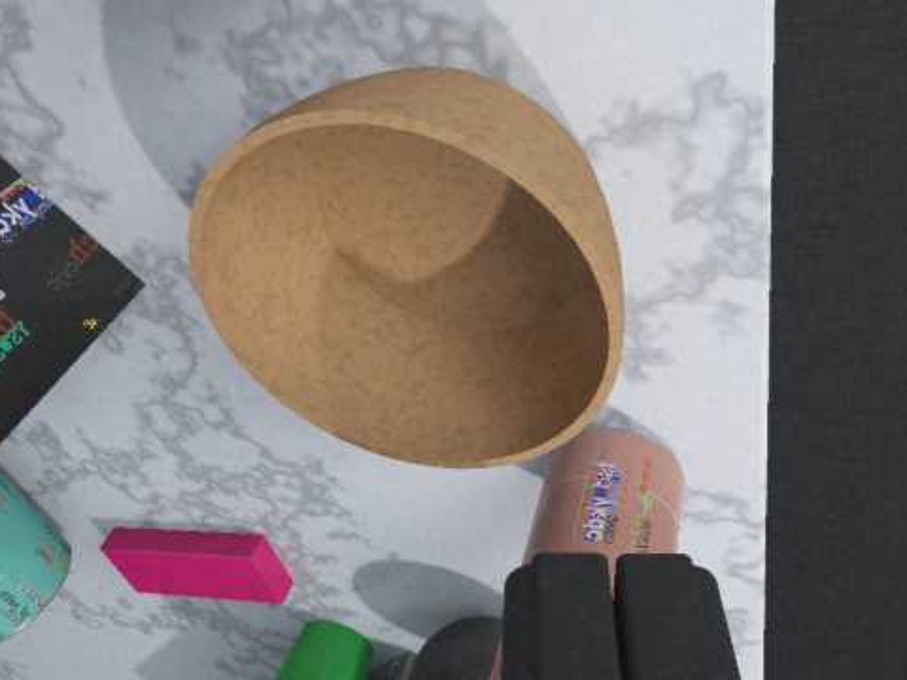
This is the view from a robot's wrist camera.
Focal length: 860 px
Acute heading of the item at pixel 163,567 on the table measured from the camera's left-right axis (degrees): 17
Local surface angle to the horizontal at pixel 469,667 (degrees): 80
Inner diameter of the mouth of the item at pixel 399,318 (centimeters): 12
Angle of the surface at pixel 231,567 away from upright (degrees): 89
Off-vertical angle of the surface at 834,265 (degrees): 90
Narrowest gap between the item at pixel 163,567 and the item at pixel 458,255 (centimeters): 18
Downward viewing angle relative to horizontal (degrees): 45
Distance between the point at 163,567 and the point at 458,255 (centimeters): 27
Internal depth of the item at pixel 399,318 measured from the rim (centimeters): 5
